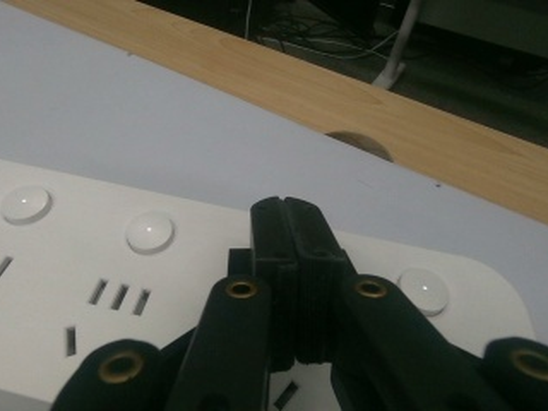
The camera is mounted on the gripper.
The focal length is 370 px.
(1) Quick one: the spot at pixel (281, 151) nearer the lens than the spot at pixel (166, 334)?
Solution: No.
(2) Work out how far the spot at pixel (500, 333) is from the spot at pixel (449, 233).
Solution: 68 mm.
(3) how far is the spot at pixel (166, 334) from the spot at pixel (321, 146) in real life
Solution: 132 mm.
